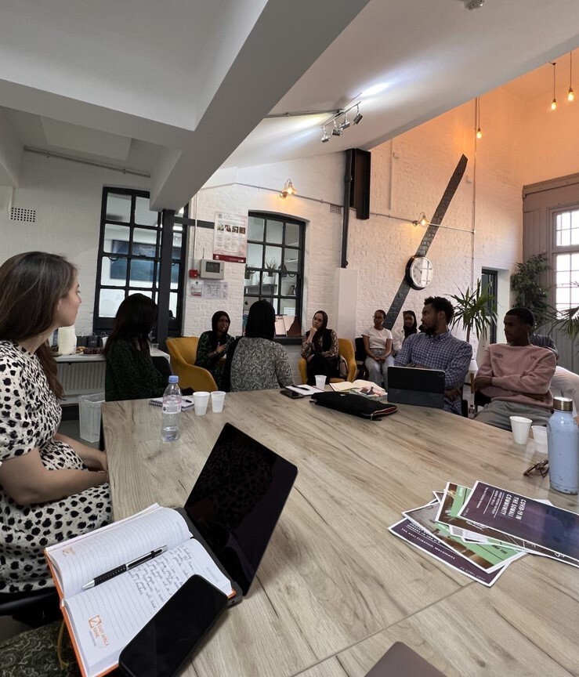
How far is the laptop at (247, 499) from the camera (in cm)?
69.7
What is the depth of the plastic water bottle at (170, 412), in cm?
135.5
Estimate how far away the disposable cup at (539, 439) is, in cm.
126.2
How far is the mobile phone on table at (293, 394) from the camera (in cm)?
199.6
